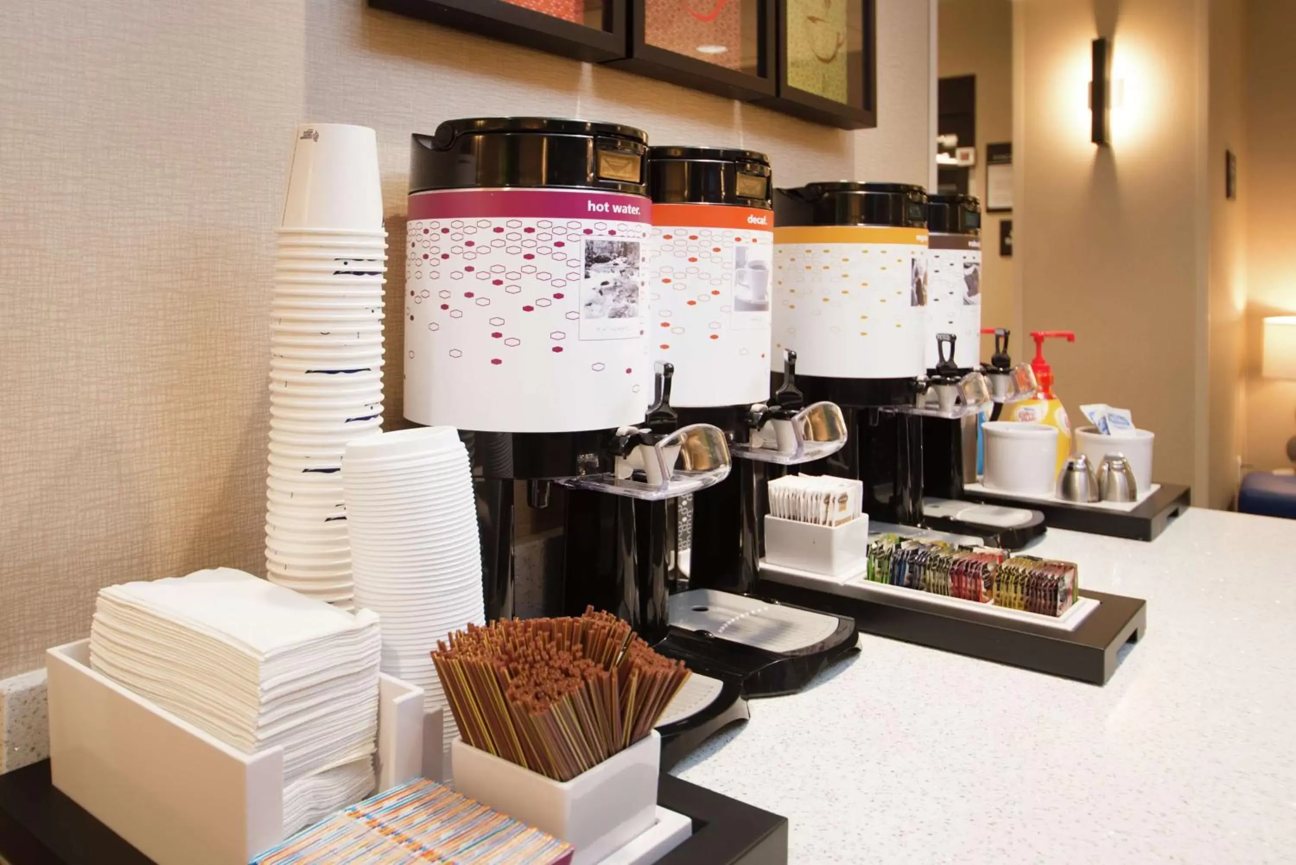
Looking through the camera, the decaf coffee dispenser @ 739,403 is about 1.5 meters away.
The black dispenser lid @ 529,156 sits 1.3 meters from the camera.
Of the spot at pixel 164,238 and the black serving tray @ 994,637, the one sitting further away is the black serving tray @ 994,637.
Checking the spot at pixel 49,289 against the spot at pixel 626,542, the farther from the camera turns out to be the spot at pixel 626,542.
The depth of the spot at pixel 728,268 is 1.5 meters.
